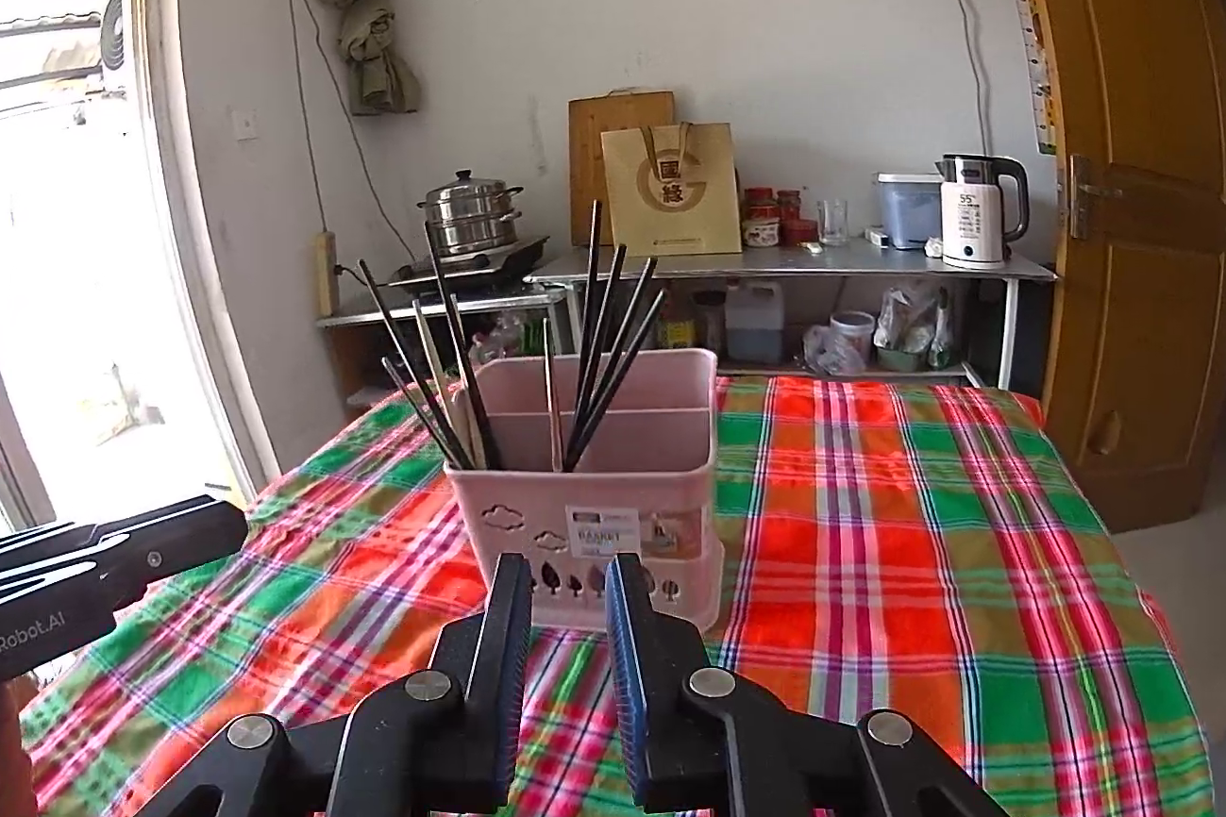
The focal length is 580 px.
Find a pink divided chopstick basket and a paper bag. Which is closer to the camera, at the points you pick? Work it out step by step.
Pink divided chopstick basket: pixel (638, 490), depth ≈ 28.3 cm
Paper bag: pixel (669, 178), depth ≈ 125.6 cm
Comparison: 28.3 < 125.6
Answer: pink divided chopstick basket
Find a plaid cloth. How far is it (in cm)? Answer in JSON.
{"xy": [915, 558], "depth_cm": 32.5}
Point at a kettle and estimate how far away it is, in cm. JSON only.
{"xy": [973, 221], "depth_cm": 89.6}
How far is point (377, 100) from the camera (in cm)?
155.0
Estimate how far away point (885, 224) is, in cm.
123.0
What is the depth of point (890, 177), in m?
1.110
